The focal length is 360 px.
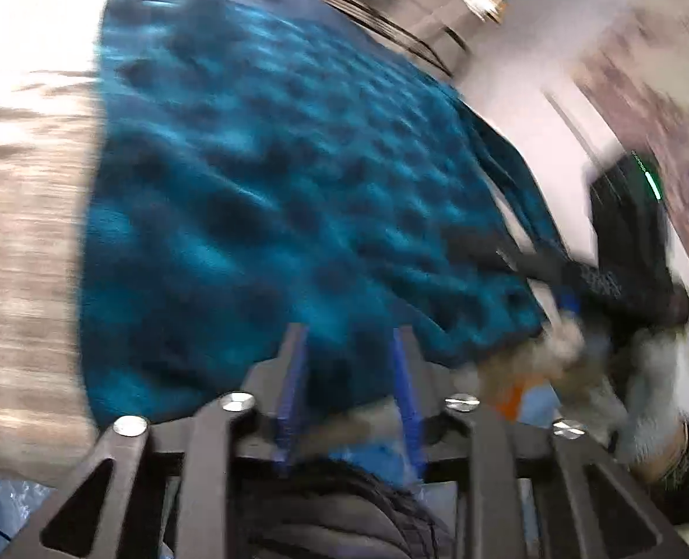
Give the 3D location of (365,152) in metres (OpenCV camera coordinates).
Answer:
(0.023, -0.140, 0.384)

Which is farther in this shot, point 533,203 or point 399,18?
point 399,18

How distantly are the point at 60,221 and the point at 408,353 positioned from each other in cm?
23.1

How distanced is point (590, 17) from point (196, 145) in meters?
1.70

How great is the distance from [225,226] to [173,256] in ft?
0.16

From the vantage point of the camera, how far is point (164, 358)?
187 mm

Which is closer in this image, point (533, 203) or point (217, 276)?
point (217, 276)

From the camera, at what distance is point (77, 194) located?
0.650 ft

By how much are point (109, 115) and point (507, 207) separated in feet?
2.03

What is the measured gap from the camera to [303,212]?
0.30 meters

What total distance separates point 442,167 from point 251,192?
0.997ft

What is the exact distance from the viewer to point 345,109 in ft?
1.32

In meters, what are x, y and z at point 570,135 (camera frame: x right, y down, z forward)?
(0.911, -0.556, 1.159)

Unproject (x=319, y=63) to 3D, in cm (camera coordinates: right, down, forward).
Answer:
(-3.4, -29.2, 42.9)

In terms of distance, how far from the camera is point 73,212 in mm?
192

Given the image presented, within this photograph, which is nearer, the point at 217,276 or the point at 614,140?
the point at 217,276

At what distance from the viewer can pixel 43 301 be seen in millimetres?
162

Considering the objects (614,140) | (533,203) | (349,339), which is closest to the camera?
(349,339)

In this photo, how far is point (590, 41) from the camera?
3.282 feet

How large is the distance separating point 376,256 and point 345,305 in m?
0.07

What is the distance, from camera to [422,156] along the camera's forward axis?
45.7 centimetres

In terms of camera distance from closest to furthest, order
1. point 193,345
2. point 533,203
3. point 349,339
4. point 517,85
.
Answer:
point 193,345, point 349,339, point 533,203, point 517,85

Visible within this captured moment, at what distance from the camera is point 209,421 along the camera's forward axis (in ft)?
0.24
